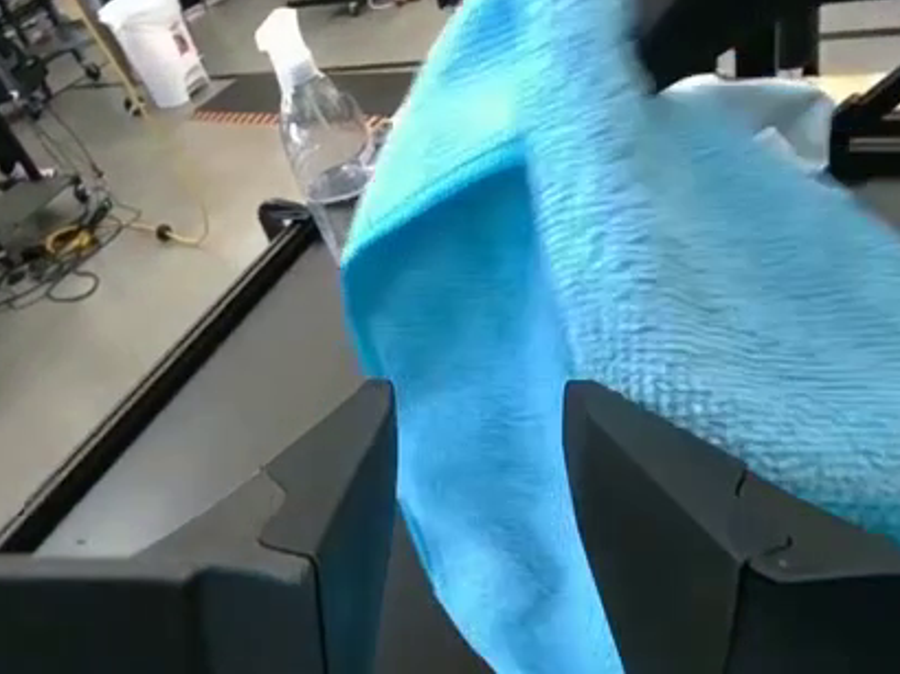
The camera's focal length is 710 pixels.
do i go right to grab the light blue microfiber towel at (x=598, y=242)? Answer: Yes
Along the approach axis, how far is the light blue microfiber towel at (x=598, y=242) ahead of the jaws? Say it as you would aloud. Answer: Fifteen millimetres
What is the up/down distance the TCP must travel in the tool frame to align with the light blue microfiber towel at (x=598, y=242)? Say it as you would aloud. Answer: Up by twenty-three millimetres
